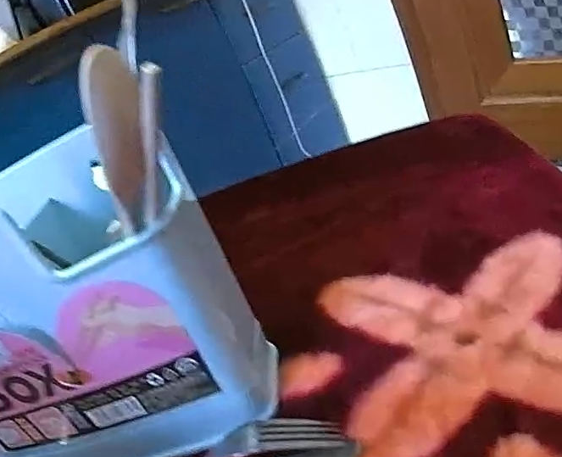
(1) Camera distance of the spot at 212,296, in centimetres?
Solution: 20.2 cm.
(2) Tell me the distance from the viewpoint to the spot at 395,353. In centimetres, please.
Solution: 22.8 cm.
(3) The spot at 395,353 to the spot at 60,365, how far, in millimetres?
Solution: 146 mm.
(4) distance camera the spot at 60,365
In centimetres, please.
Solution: 19.1 cm.
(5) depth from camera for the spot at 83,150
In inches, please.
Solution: 8.5 in.
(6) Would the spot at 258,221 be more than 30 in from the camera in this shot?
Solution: No.
